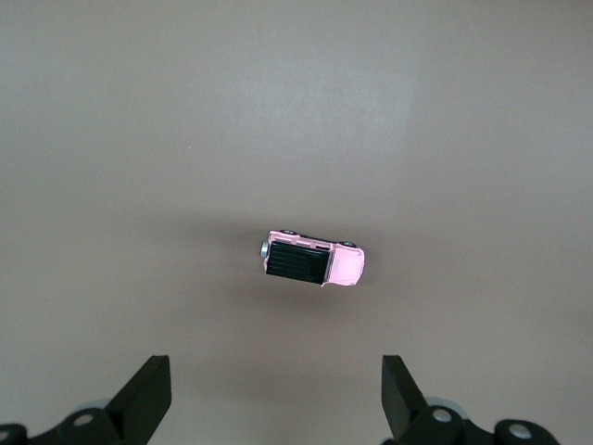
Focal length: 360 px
<question>How far must I translate sideways so my jaws align with the tiny pink jeep toy?</question>
<answer>0.8 centimetres to the right</answer>
<question>Along the gripper's pointing direction, how far is the fingertip plane from the tiny pink jeep toy?
1. 13.4 centimetres 2. 26.6 centimetres</question>
<answer>2. 26.6 centimetres</answer>
